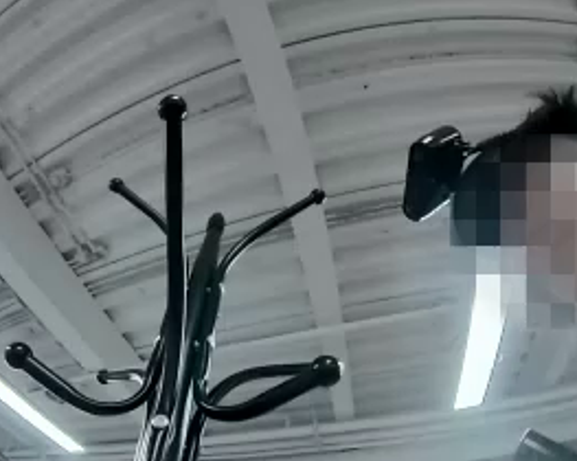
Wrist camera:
Report the depth value at the spot at (240, 277). Answer: roughly 2.12 metres
distance from camera to the spot at (512, 347)? Answer: roughly 2.35 metres
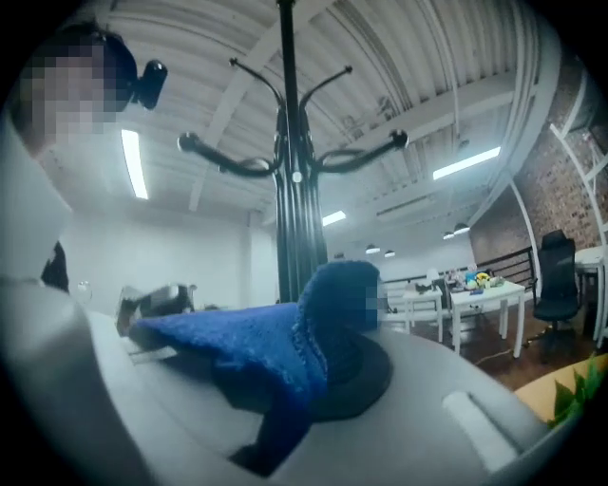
Report the depth value at the spot at (207, 195). Answer: roughly 2.62 metres
distance from camera to the spot at (404, 262)? Answer: roughly 5.24 metres
